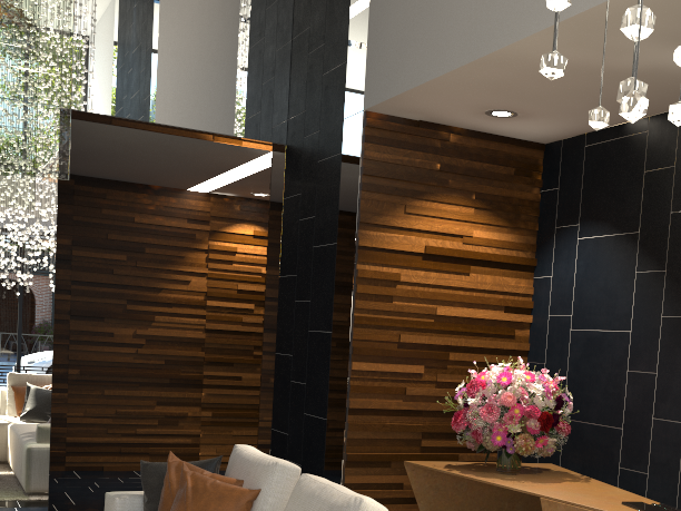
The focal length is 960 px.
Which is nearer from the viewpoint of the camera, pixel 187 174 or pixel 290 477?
pixel 290 477

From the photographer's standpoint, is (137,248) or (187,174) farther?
(137,248)

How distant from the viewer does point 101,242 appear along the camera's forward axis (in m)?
9.59

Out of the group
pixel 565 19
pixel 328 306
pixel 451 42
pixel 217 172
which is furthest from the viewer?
pixel 217 172

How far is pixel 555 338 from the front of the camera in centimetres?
606

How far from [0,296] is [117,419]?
3344 mm

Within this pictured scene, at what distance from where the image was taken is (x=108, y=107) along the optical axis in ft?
22.2

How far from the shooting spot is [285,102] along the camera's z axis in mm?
7245

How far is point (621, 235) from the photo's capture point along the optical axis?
5584 millimetres

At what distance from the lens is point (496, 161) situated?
6.29 metres

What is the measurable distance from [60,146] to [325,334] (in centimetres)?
188

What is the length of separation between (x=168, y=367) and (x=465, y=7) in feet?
19.2

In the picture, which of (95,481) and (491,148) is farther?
(95,481)

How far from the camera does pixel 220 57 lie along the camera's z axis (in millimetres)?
7082

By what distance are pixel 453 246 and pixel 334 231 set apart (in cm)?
76

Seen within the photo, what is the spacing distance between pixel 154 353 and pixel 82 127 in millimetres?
3050

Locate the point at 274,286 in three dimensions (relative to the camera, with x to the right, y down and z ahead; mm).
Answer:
(-485, 240, 7246)

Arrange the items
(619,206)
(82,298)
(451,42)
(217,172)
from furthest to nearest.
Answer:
(82,298) → (217,172) → (619,206) → (451,42)

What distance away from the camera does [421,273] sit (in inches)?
238

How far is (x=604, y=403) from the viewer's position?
5.52m

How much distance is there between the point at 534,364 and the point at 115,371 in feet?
15.7

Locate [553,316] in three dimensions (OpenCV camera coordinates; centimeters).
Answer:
(137, 38, 611)

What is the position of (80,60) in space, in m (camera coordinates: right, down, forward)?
(-1.66, -1.22, 6.72)
